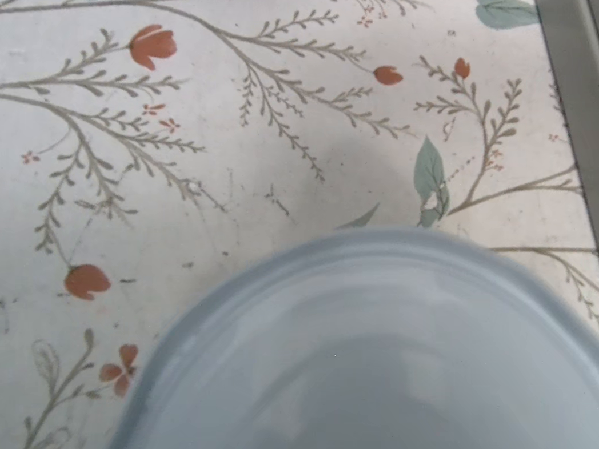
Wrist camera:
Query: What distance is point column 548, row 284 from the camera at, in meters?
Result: 0.110 meters
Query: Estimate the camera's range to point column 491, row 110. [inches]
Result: 5.0 inches
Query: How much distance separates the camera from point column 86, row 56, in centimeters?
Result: 14.0 centimeters
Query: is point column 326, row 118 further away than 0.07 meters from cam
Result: yes
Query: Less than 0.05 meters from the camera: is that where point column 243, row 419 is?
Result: no
